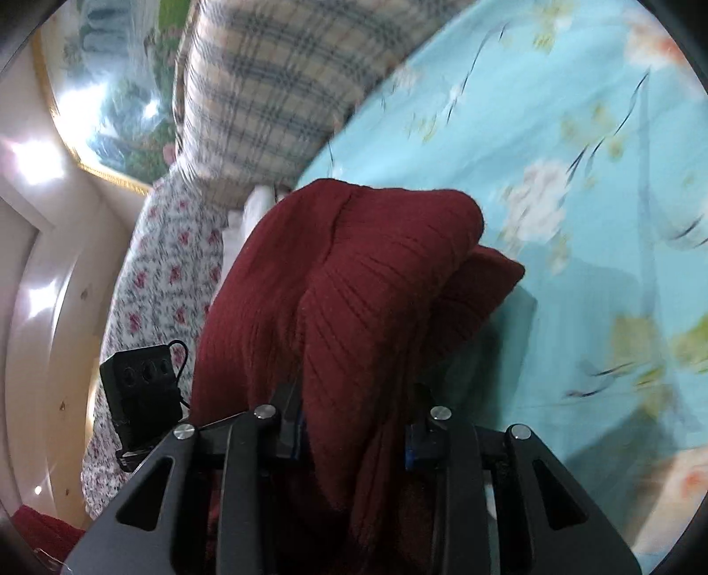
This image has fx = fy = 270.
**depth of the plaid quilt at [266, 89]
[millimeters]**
327 mm.

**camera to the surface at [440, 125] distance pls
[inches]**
8.6 in.

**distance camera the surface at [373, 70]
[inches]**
10.8 in.

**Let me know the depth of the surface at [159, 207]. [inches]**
24.8 in.

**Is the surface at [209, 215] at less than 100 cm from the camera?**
Yep.

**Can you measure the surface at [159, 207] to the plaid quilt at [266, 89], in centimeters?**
53.4 cm.

